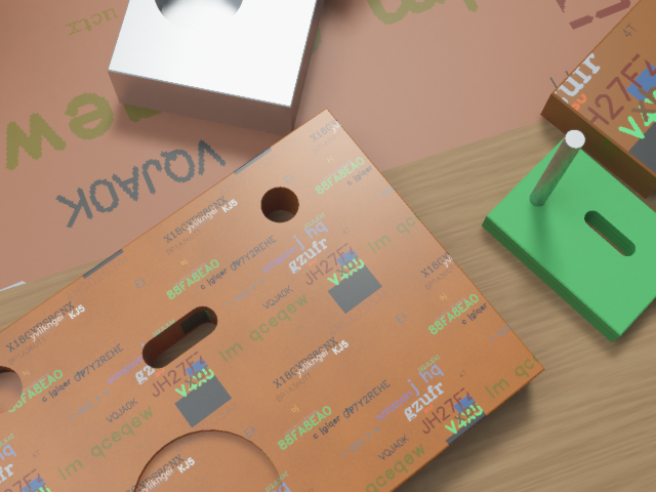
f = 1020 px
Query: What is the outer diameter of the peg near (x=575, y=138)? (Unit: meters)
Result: 0.006
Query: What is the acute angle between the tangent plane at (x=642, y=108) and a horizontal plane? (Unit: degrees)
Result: 0
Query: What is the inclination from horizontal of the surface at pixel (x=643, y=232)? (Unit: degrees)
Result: 0
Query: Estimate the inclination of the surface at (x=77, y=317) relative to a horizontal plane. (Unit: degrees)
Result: 0
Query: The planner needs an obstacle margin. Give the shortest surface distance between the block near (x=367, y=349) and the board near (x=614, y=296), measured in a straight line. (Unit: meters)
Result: 0.025
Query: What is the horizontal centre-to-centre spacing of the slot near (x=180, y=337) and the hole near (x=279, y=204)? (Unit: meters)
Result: 0.059
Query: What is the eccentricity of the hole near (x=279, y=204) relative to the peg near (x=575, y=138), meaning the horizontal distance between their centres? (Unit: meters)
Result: 0.097
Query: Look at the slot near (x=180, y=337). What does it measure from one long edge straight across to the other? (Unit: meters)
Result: 0.011
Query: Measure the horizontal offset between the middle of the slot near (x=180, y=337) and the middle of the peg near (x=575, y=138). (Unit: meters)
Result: 0.143
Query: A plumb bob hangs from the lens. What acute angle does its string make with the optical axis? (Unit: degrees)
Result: 18
